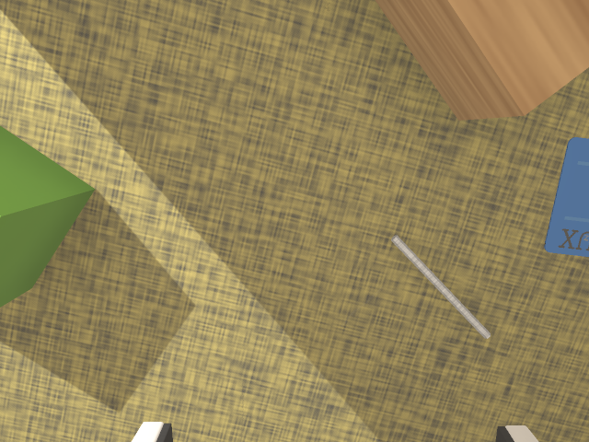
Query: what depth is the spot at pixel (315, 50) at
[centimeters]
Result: Somewhere near 19.5 cm.
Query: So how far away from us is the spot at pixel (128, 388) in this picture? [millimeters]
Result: Around 224 mm.
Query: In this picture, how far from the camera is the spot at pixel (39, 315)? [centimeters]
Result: Its depth is about 21.6 cm.
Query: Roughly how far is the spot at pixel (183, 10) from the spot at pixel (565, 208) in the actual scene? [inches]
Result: That's roughly 7.6 in.
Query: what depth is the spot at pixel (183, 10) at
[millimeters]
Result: Looks like 191 mm.
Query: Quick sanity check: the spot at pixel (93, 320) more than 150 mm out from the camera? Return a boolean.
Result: True
